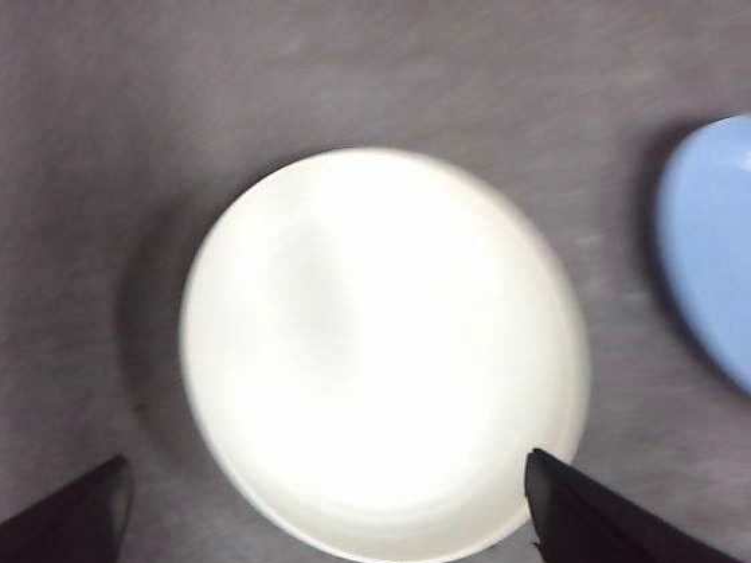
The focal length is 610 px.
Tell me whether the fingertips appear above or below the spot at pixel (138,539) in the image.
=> above
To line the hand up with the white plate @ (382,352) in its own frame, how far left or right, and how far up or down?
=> right by 0.026 m, down by 0.055 m
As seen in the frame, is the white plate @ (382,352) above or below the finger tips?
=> above
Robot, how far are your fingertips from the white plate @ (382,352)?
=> 0.198 m
